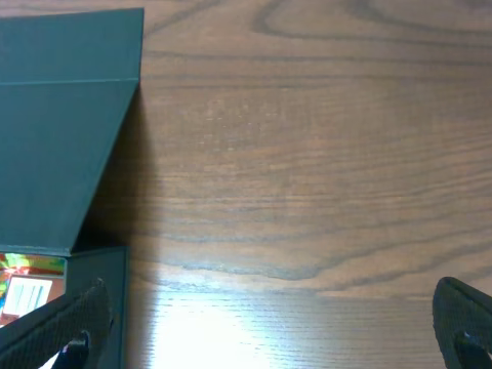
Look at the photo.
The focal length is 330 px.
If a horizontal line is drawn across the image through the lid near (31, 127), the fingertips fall below it.
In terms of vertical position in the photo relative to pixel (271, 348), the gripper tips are further up.
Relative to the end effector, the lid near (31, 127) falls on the left.
